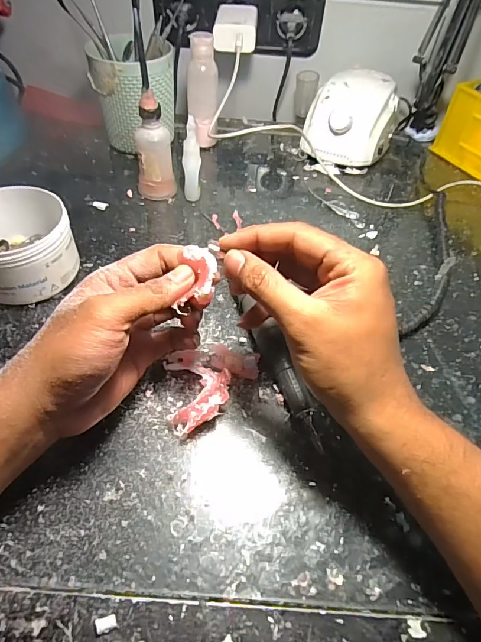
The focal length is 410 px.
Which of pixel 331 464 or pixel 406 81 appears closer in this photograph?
pixel 331 464

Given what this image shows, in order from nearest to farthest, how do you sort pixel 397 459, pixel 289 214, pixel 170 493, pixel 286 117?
pixel 397 459 → pixel 170 493 → pixel 289 214 → pixel 286 117

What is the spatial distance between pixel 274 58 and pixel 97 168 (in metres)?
0.299

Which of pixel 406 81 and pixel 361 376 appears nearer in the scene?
pixel 361 376

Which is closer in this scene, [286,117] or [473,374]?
[473,374]

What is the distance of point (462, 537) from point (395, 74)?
1.908 feet

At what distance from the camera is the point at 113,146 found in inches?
21.07

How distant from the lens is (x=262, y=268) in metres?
0.238

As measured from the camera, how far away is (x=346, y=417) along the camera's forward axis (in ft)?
0.753

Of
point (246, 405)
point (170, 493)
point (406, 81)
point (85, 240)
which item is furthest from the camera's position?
point (406, 81)

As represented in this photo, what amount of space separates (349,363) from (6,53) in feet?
2.252

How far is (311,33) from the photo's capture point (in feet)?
1.823

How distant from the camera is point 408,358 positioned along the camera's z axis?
1.151 feet

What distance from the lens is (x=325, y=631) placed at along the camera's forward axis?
0.228 m

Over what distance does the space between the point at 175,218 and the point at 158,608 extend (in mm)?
355

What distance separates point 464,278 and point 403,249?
6.7 cm

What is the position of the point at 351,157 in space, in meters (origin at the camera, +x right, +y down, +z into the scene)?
(0.140, -0.206, 0.520)

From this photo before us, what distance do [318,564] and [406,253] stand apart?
0.318 meters

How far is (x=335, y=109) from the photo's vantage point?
1.685 ft

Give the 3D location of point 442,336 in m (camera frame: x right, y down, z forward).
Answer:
(0.181, 0.014, 0.368)

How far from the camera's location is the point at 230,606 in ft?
0.768

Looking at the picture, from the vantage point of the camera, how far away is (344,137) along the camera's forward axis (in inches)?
20.33

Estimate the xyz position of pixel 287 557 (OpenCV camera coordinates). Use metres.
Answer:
(0.028, 0.143, 0.249)
